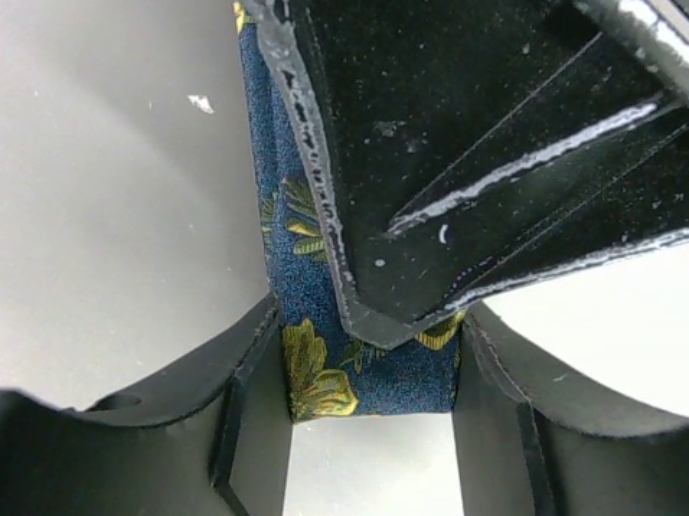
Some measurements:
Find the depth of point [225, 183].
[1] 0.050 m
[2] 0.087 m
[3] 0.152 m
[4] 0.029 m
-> [3]
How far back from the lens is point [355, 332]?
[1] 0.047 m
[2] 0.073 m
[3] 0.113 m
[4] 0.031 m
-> [3]
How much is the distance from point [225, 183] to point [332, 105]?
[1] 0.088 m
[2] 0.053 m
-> [1]
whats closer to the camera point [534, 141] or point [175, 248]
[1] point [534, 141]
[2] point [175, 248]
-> [1]
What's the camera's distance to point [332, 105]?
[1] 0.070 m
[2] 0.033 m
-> [1]
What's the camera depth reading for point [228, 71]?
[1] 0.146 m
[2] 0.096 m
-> [1]
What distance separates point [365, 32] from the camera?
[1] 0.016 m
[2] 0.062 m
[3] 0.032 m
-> [2]
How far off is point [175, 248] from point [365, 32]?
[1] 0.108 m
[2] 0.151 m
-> [1]
